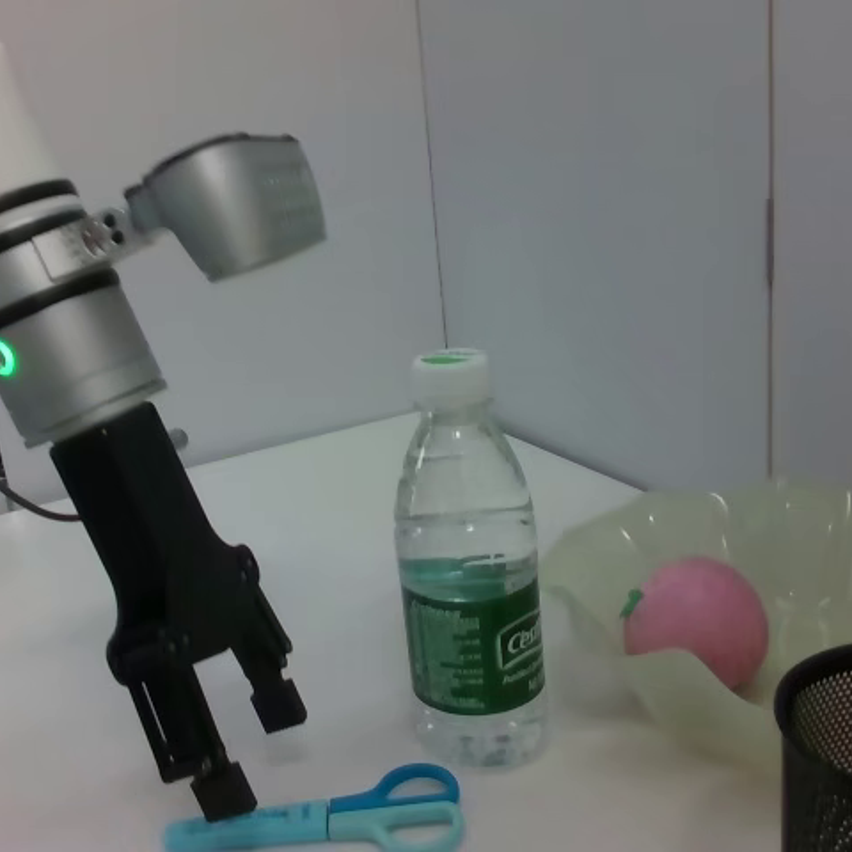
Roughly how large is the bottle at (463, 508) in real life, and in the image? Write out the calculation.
Physical size ~ 18.1 cm
Edges: (454, 349), (479, 766)
Size in pixels = sqrt((479 - 454)**2 + (766 - 349)**2) = 418 px
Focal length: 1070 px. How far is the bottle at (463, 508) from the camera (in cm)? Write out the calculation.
Depth = focal length * physical size / size in pixels = 1070 * 18.1 / 418 = 46.3 cm
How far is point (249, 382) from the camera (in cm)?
92.1
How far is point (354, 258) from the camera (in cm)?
93.2
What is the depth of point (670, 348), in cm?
69.3
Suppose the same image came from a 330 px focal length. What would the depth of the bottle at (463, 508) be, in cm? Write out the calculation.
Depth = focal length * physical size / size in pixels = 330 * 18.1 / 418 = 14.3 cm
